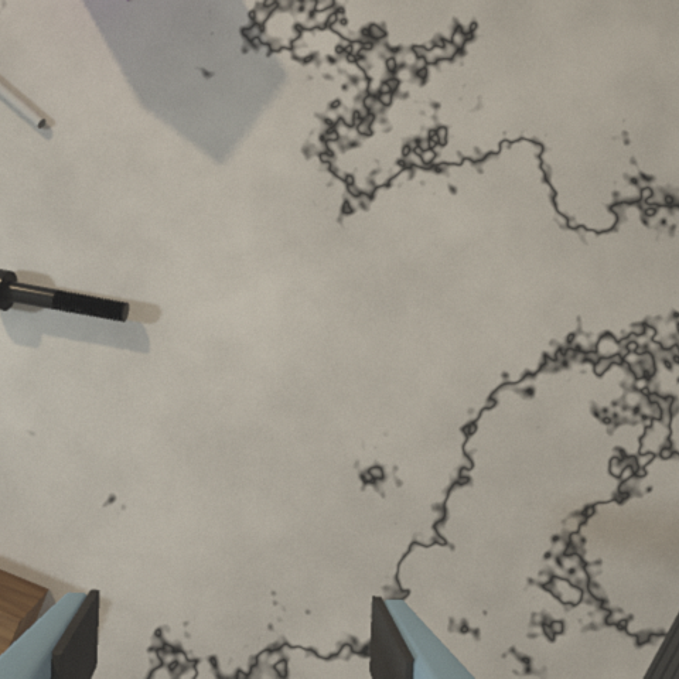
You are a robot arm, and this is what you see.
[request] teleop check: sideways distance from claw to the bolt (centimetres)?
[reply] left: 8.4 centimetres
[request] What's the sideways correction so the jaws line up with the spot at pixel column 654, row 379 (centimetres)?
[reply] right: 15.8 centimetres
[request] how much do i slide the jaws over and up or down so they're lined up on the spot at pixel column 326, row 419
Answer in centimetres.
[reply] right: 3.2 centimetres, up: 2.2 centimetres
[request] What depth does the camera see the bolt at (centimetres)?
[reply] about 19.9 centimetres
[request] How much more forward travel do the fingers need to be level with the spot at pixel column 654, row 379 (centimetres)?
[reply] about 10.8 centimetres
[request] Please tell me how far I should go up or down in the gripper's frame to center on the bolt. Answer in centimetres.
[reply] up: 6.9 centimetres
